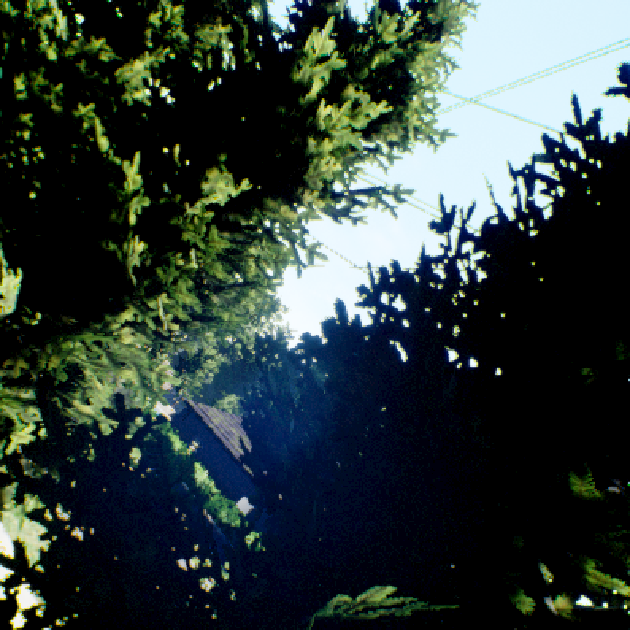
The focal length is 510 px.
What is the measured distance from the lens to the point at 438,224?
4.70 metres

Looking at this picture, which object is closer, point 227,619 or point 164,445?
point 164,445

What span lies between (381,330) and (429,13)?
7.52 m

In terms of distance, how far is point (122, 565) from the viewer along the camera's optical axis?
11.5ft

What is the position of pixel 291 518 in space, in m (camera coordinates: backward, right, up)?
(-3.63, -0.18, -1.52)

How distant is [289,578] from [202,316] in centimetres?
468

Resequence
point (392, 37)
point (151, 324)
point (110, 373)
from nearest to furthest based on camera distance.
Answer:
point (151, 324)
point (110, 373)
point (392, 37)

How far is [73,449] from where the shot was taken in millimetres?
3410

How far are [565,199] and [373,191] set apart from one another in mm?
3432

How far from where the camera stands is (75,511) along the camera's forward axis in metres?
3.37

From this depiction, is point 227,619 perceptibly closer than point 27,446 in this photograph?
Yes

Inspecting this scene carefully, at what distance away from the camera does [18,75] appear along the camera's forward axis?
9.54 m

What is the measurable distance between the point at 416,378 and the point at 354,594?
158 centimetres

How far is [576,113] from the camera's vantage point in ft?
15.2

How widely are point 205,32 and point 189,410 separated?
2213cm

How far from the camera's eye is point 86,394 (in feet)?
21.3

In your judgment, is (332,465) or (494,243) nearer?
(332,465)

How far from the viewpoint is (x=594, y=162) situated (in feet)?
15.4

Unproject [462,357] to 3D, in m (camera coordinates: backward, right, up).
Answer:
(-5.53, 1.58, -0.49)

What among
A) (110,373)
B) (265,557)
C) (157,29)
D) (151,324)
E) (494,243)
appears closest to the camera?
(265,557)

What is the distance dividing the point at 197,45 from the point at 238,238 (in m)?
6.26

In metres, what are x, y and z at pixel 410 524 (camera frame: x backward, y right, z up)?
(-2.97, 0.58, -1.28)

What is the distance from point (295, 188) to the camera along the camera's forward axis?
742cm
